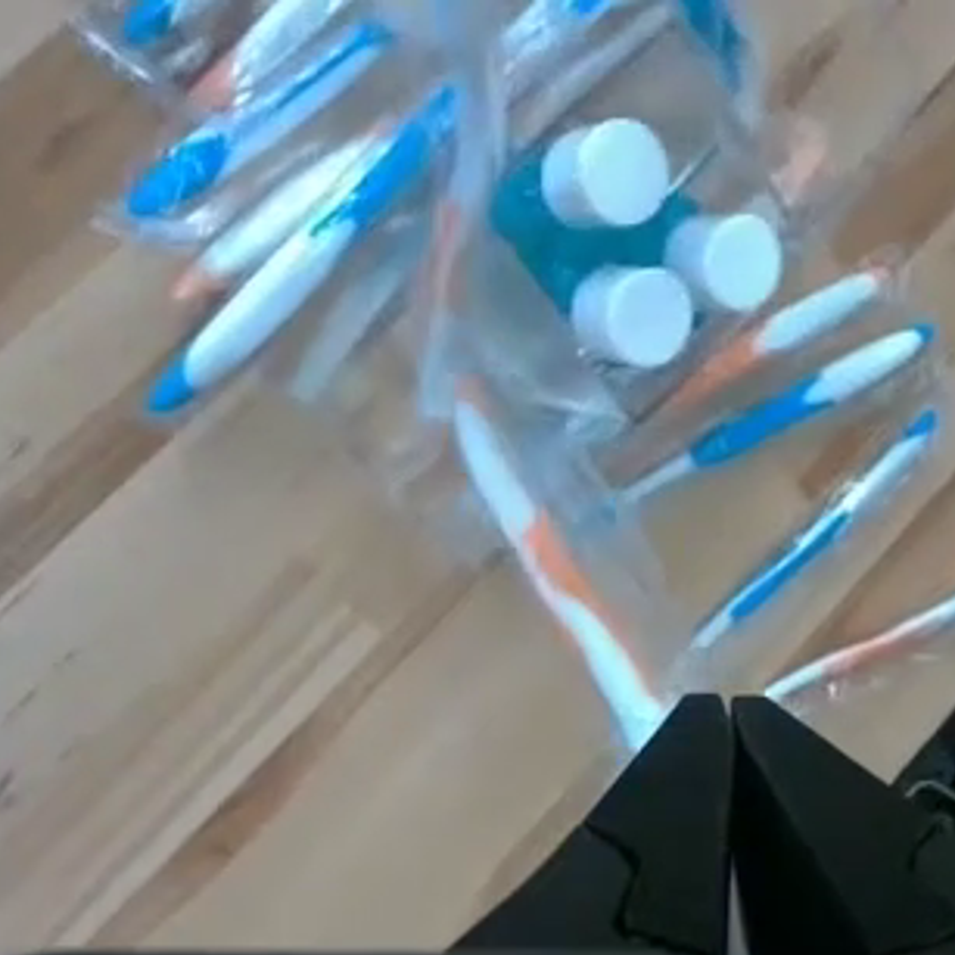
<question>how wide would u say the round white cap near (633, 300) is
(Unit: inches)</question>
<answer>1.1</answer>
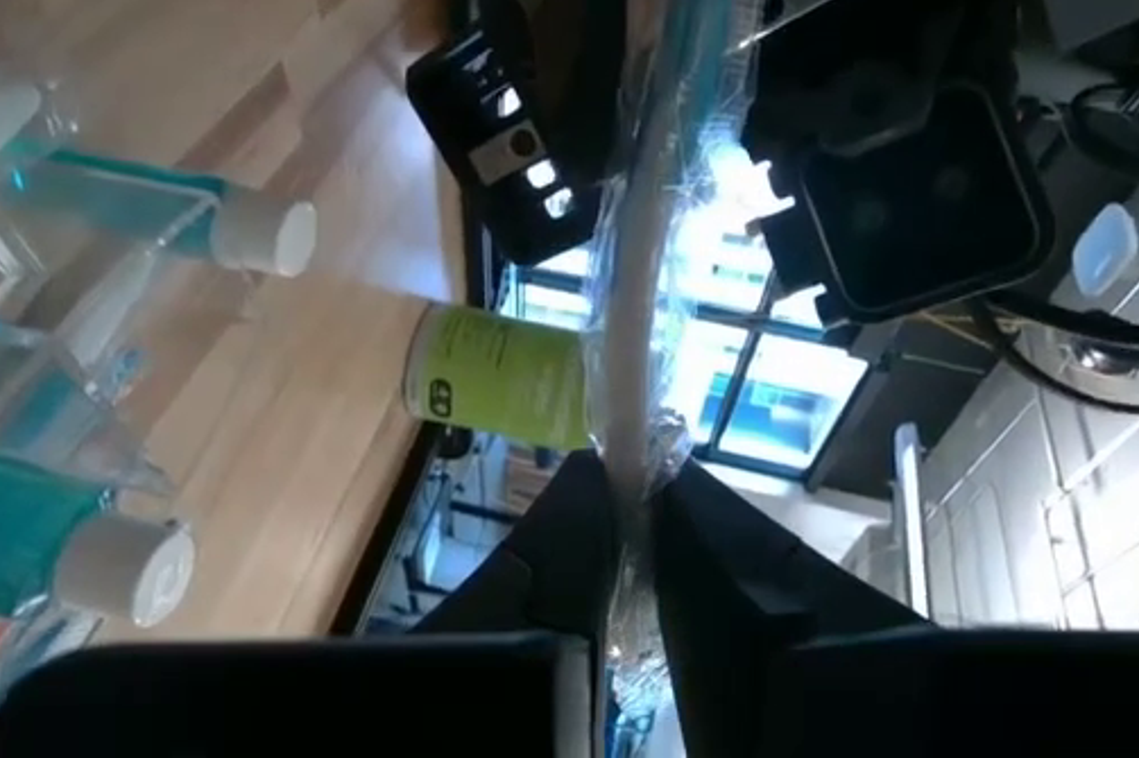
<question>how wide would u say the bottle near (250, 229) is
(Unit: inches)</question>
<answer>0.7</answer>
